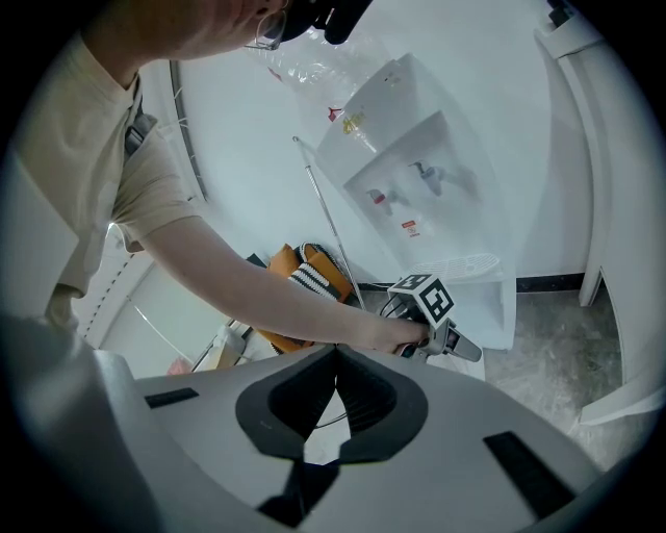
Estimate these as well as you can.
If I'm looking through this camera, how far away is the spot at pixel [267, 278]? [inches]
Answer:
8.4 in
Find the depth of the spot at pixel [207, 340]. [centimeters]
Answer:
265.8 cm
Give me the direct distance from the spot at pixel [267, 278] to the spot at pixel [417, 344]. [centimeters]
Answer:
24.7 cm
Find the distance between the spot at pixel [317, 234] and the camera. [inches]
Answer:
44.1 in
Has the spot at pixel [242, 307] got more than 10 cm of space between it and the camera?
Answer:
Yes
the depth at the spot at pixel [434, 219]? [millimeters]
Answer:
292 mm
